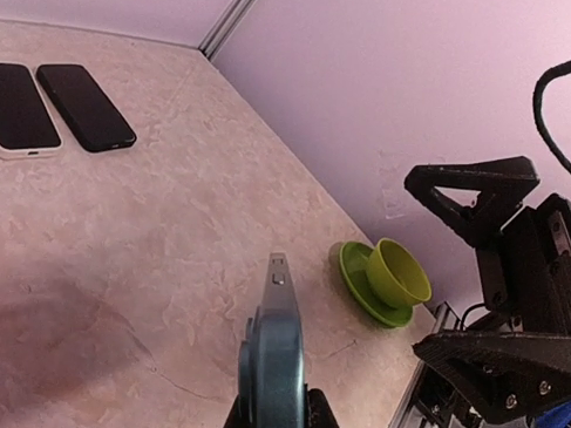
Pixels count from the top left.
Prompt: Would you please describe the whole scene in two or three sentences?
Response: The view looks across a pale, pinkish tabletop beside a plain wall, with two dark, flat rectangular objects at the upper left and a yellow-green cup on a green saucer near the right edge. A gripper finger points into the view from the bottom, and a black robotic gripper with open jaws reaches in from the right.

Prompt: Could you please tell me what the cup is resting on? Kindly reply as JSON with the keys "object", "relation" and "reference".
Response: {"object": "cup", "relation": "on", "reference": "green saucer"}

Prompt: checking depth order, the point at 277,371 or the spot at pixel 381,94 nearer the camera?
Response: point at 277,371

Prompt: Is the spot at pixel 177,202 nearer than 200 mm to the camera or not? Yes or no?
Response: No.

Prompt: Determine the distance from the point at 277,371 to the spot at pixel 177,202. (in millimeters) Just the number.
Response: 400

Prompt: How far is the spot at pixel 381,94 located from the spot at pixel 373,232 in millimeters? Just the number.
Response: 264

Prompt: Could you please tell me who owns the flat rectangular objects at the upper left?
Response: I'm sorry, but I can't tell from the photo who owns them.

